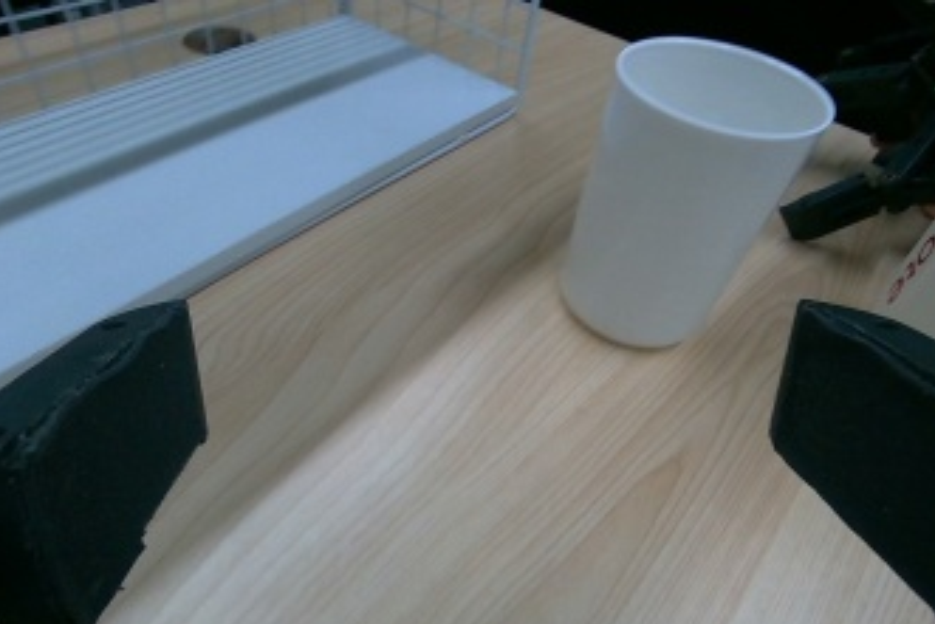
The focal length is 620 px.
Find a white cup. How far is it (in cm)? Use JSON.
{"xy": [707, 162], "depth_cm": 19.2}
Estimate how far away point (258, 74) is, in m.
0.359
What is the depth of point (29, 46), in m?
0.387
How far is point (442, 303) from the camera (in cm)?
26.7
